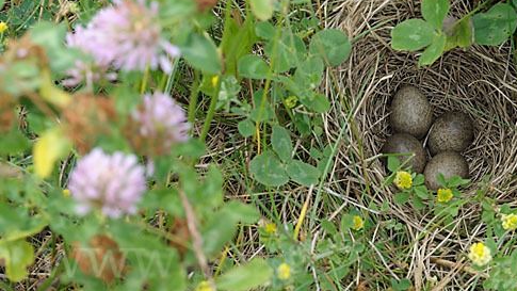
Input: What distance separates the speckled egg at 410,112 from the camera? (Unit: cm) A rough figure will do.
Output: It's about 36 cm away.
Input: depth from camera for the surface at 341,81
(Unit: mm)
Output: It's roughly 333 mm from the lens.
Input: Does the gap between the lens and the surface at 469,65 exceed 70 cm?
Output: No.
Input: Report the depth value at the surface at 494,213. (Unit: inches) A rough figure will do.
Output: Close to 12 in.
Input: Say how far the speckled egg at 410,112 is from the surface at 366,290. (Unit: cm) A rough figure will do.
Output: That's roughly 8 cm.
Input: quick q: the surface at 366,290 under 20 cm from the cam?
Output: No.
